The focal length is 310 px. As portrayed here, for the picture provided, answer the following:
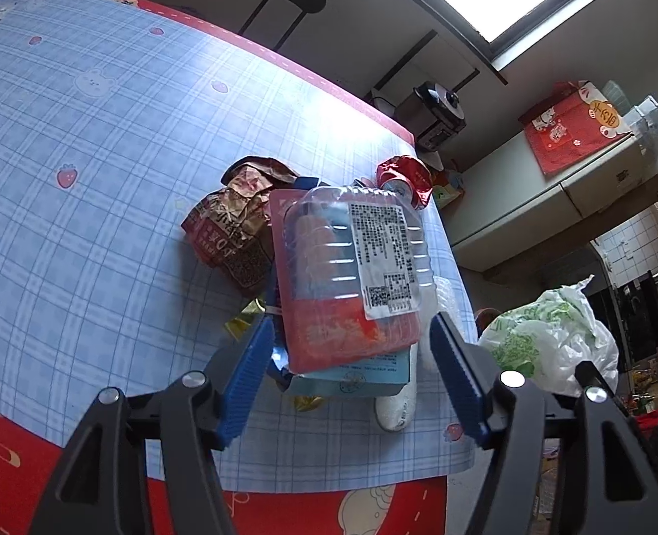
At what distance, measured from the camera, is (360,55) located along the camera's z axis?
1177 mm

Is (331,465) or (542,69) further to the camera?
(542,69)

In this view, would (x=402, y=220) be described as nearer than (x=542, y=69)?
Yes

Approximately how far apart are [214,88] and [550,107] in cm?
173.2

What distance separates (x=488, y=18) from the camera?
3.419 feet

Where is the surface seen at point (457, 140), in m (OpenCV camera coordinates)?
(0.786, -0.777, 1.668)

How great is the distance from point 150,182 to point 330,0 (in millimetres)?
1194

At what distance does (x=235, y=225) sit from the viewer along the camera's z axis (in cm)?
24.0

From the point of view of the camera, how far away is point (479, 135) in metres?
1.604

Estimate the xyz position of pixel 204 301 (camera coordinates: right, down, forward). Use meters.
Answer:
(-0.114, 0.032, 0.265)

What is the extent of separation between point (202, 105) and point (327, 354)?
342mm

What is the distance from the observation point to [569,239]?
1.557 meters

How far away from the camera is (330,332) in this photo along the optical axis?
0.210m

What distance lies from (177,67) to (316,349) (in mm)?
422

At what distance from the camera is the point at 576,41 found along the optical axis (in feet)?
2.873

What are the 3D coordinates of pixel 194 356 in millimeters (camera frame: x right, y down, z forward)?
(-117, 78, 241)

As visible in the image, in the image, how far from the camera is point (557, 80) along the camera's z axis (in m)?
1.136

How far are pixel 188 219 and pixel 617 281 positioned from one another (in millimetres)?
3970

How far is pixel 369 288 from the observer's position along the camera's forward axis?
20.2 cm

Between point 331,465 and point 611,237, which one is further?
point 611,237

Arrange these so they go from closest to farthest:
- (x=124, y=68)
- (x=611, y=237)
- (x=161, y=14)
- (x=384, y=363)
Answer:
(x=384, y=363), (x=124, y=68), (x=161, y=14), (x=611, y=237)

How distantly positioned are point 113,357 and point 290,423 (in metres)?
0.167

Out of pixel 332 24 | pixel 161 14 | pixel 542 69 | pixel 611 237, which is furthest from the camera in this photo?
pixel 611 237
